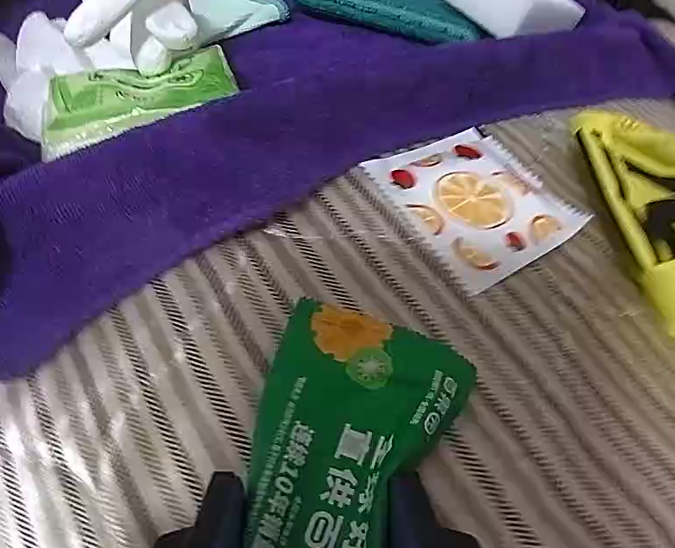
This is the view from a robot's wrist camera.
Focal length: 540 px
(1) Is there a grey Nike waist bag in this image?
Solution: No.
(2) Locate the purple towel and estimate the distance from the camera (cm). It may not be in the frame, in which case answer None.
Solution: column 145, row 197, 15.3 cm
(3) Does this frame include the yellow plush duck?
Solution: No.
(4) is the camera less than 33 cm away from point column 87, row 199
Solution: Yes.
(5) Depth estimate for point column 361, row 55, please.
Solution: 25.5 cm.
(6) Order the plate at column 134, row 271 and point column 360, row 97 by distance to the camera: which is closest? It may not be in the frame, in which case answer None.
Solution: None
